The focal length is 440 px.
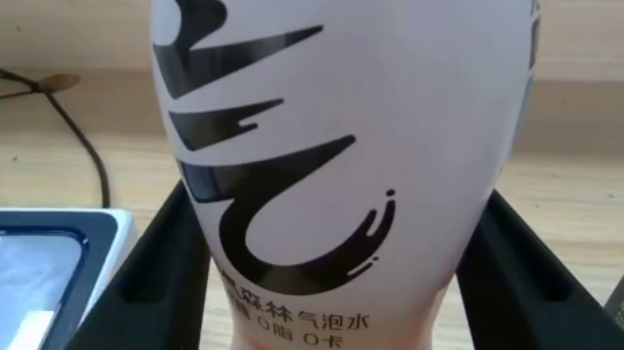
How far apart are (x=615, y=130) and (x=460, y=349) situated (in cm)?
25.0

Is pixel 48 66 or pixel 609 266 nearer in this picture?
pixel 609 266

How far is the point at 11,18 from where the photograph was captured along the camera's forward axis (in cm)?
46.2

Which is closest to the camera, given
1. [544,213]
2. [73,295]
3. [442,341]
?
[73,295]

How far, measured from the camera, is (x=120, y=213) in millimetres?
188

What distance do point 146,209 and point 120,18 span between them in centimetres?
25.5

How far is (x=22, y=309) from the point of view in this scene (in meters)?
0.153

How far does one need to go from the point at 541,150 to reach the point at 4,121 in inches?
18.17

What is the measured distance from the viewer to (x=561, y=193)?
0.296 m

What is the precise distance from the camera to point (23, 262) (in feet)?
0.551

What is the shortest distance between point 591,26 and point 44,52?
54.8 centimetres

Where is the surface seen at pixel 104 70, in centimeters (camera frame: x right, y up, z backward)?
(-22.9, 11.5, -47.7)

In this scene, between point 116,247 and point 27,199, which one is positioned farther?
point 27,199

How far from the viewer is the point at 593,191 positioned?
298 millimetres

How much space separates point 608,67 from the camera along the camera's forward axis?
411 mm

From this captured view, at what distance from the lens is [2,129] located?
38.5cm

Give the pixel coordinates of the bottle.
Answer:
(332, 176)

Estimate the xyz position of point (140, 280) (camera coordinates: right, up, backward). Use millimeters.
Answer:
(-34, -21, -86)
